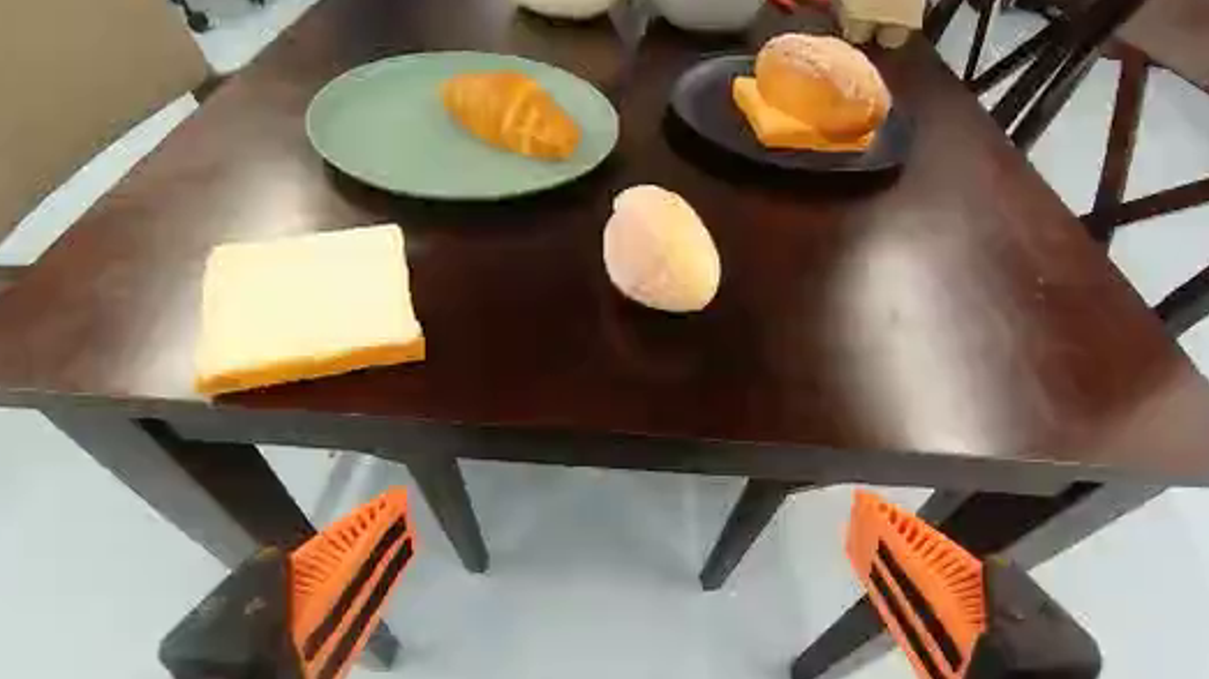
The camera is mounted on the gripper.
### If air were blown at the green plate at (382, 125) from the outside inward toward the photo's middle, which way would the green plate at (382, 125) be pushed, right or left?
right

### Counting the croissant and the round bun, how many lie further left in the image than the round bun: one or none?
one

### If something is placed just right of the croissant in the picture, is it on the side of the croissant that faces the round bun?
yes

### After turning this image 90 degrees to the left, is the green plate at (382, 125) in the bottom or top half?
bottom

